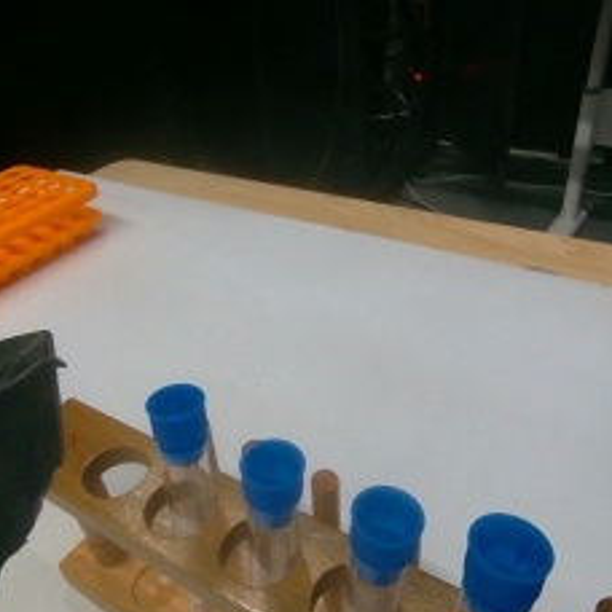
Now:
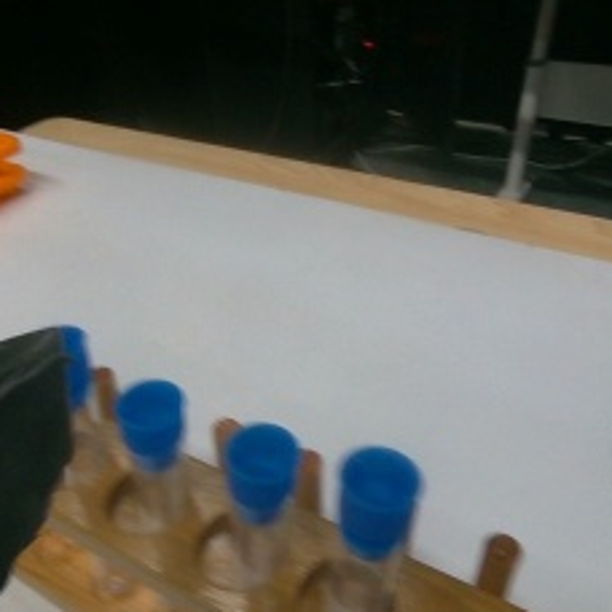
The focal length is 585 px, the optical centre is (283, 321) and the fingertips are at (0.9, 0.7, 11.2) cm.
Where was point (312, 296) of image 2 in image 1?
[382, 338]
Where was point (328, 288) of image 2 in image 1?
[398, 330]
